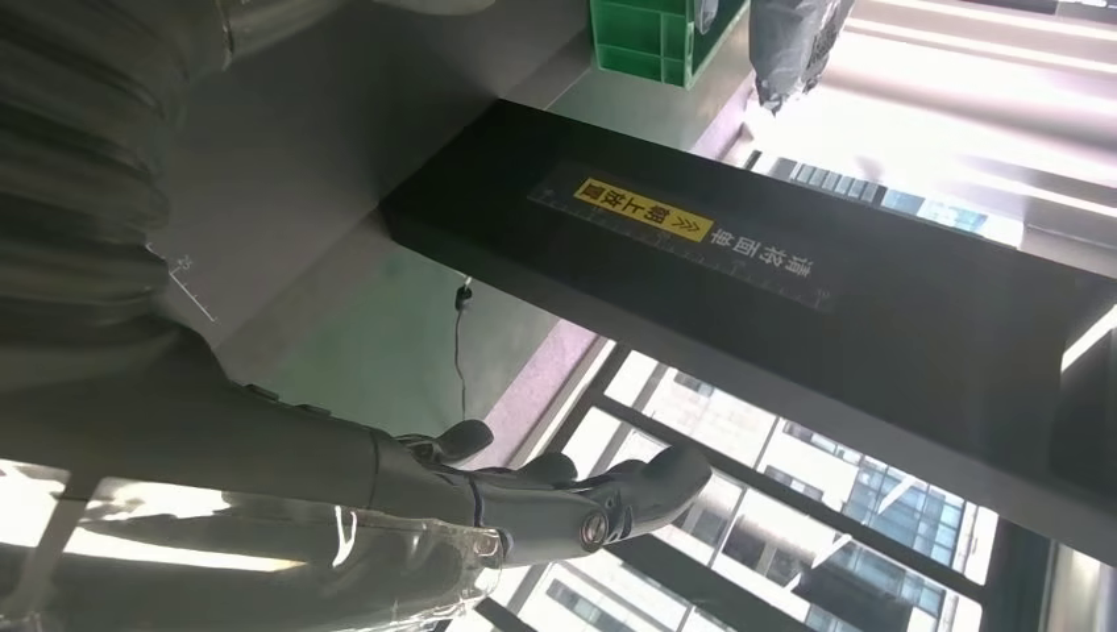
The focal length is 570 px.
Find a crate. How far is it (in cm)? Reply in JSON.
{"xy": [650, 42], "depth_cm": 49.1}
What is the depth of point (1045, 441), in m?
0.22
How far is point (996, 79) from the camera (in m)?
2.25
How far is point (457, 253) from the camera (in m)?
0.34
